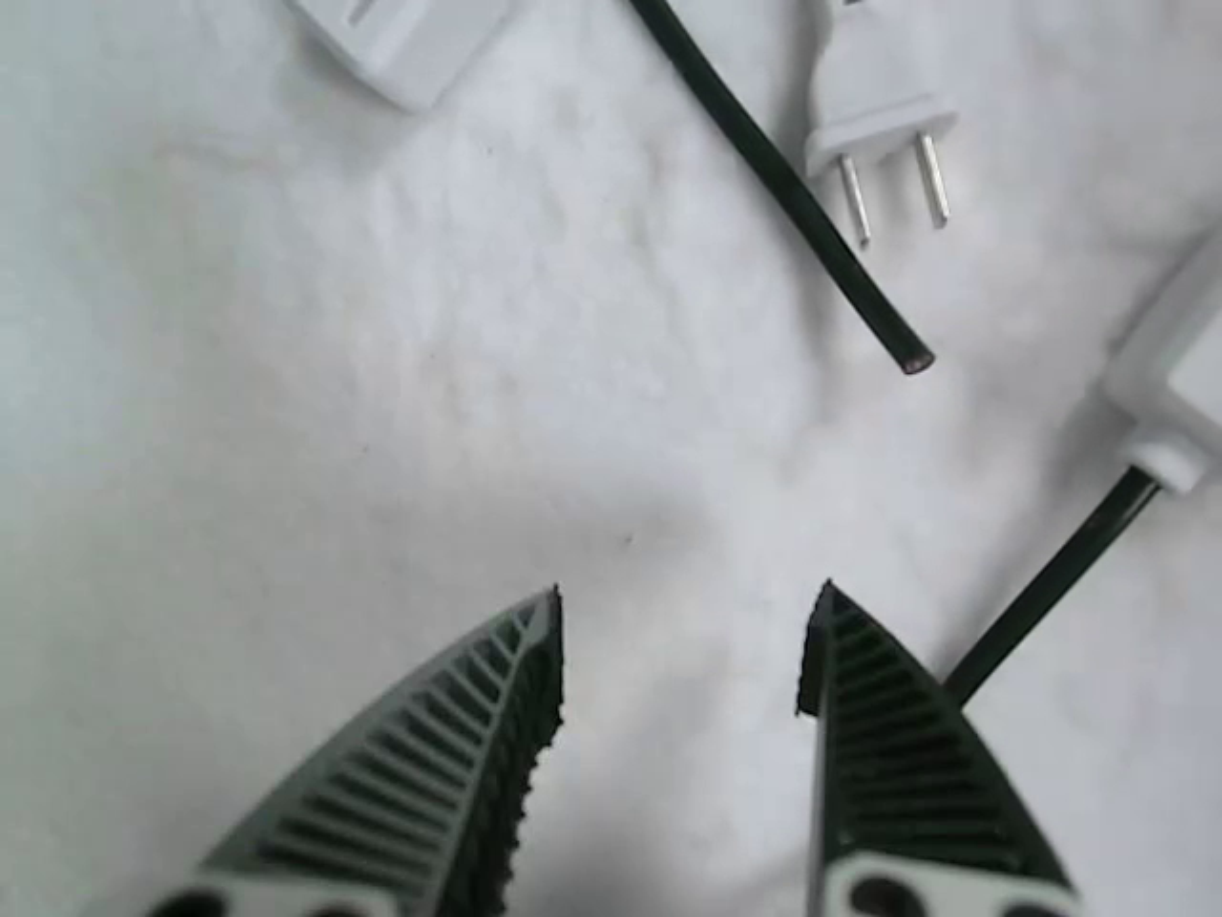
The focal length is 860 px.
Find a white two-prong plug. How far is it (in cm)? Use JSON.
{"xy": [875, 100], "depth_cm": 13.7}
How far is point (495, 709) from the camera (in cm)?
9.6
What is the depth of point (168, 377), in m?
0.175
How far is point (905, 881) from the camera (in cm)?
7.8
